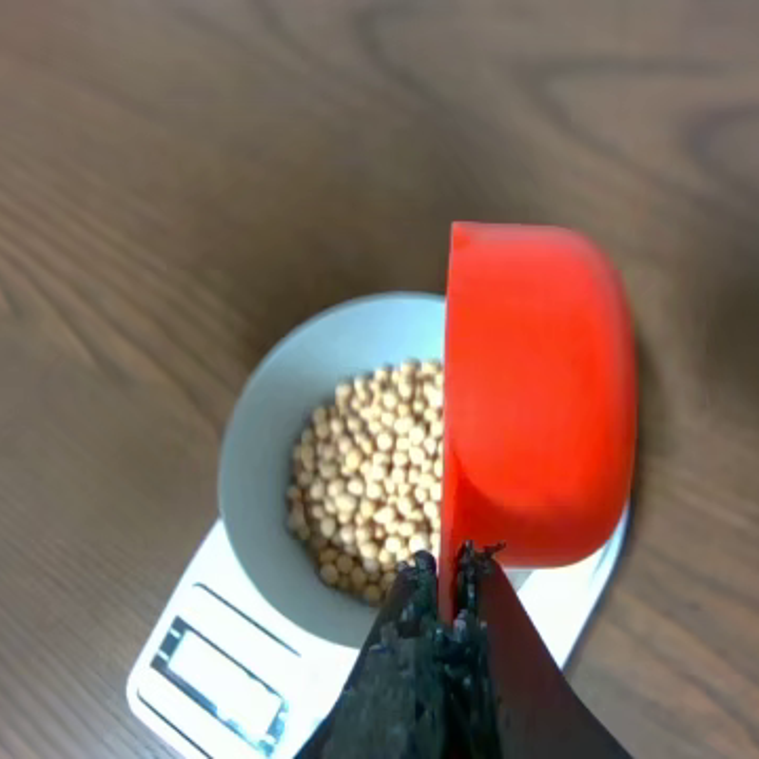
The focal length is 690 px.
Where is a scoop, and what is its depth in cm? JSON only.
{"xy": [542, 372], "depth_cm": 9.4}
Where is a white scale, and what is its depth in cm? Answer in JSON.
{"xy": [237, 677], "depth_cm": 27.7}
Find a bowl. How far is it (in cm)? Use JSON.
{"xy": [378, 329], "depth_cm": 25.5}
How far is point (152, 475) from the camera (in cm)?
33.5
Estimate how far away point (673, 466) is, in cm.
28.7
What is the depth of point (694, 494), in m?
0.281
